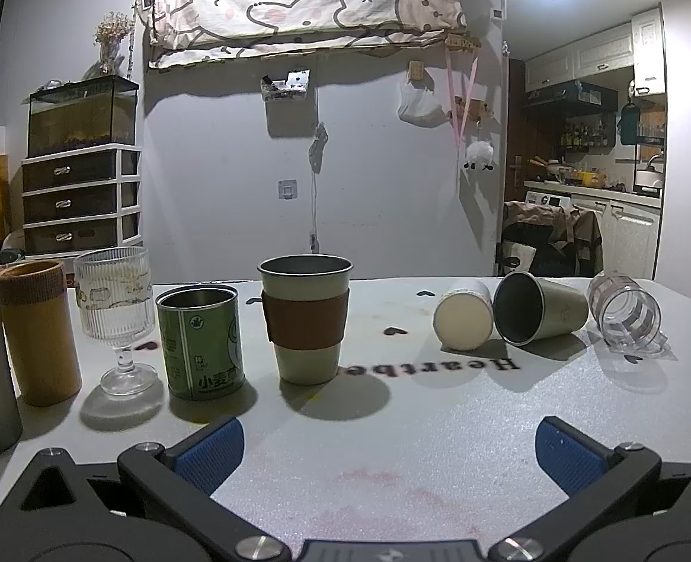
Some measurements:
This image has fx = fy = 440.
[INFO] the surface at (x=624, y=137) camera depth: 256.7cm
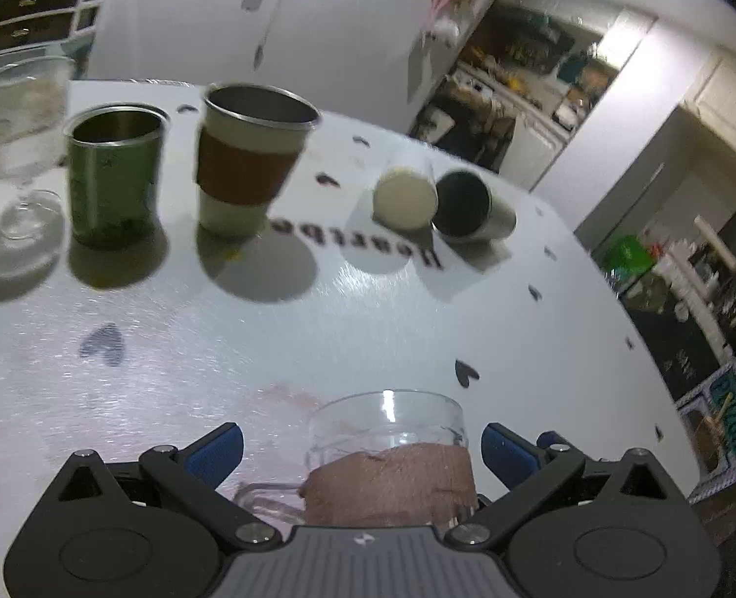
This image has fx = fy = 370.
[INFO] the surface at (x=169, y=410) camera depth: 16.3cm
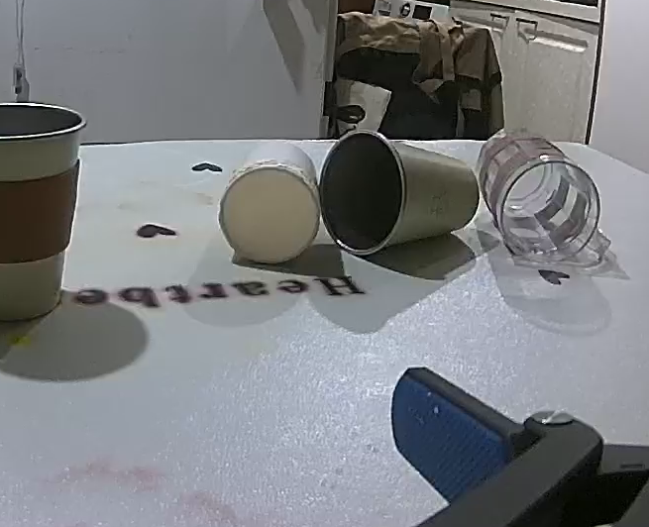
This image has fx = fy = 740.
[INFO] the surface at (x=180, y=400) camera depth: 32.5cm
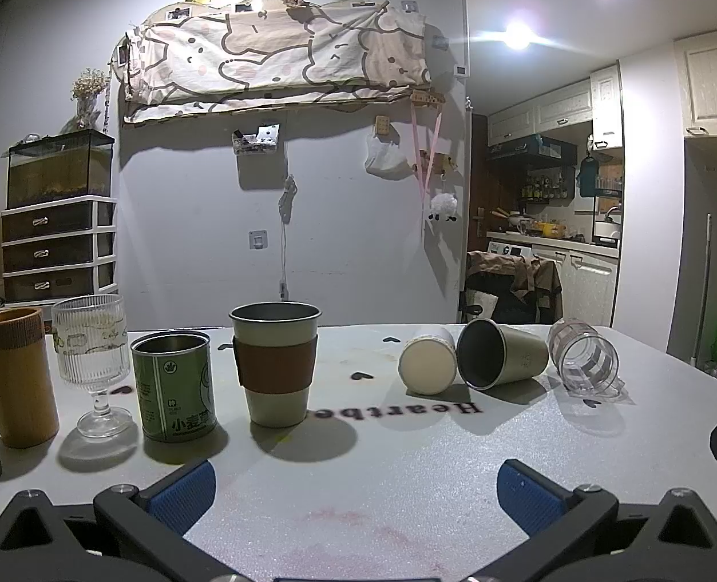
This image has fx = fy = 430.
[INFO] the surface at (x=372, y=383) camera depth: 49.1cm
